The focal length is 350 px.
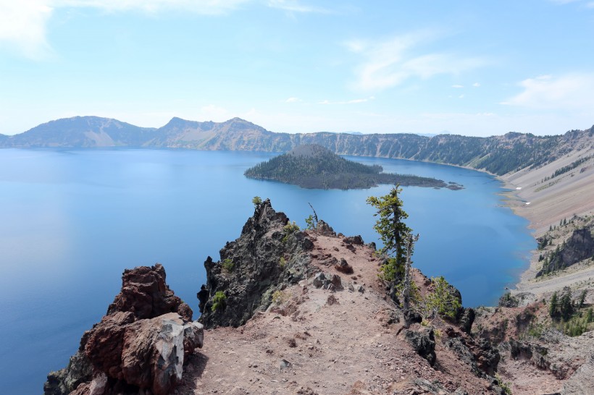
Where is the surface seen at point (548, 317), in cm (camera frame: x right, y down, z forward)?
(5208, 2502, 7288)

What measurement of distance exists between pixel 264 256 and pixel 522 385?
3274 centimetres

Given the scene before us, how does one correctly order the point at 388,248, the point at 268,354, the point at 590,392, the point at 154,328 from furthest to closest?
1. the point at 388,248
2. the point at 590,392
3. the point at 268,354
4. the point at 154,328

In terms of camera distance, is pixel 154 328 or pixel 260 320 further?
pixel 260 320

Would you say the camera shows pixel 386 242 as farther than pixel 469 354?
Yes

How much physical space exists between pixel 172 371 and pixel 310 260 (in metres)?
25.4

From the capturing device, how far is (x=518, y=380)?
35156mm

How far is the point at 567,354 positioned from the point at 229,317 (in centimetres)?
3897

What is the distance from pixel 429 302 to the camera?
33.8m

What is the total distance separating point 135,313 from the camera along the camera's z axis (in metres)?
30.2

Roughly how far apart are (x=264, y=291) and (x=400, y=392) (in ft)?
98.1

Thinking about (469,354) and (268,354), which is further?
(469,354)

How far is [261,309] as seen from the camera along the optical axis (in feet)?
130

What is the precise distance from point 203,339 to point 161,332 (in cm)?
480

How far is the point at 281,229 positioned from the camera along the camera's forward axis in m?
52.3

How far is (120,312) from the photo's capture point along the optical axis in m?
21.9

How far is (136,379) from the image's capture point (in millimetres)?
18203

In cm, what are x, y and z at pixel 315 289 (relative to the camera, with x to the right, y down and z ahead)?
(190, 944, 3619)

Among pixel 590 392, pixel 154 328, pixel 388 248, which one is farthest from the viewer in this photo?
pixel 388 248

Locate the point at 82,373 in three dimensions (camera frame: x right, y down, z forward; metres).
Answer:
(-17.22, 14.14, 28.16)

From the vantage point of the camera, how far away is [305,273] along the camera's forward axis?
4038cm

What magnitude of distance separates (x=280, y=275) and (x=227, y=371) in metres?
24.8

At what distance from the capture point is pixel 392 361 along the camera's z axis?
73.1 feet
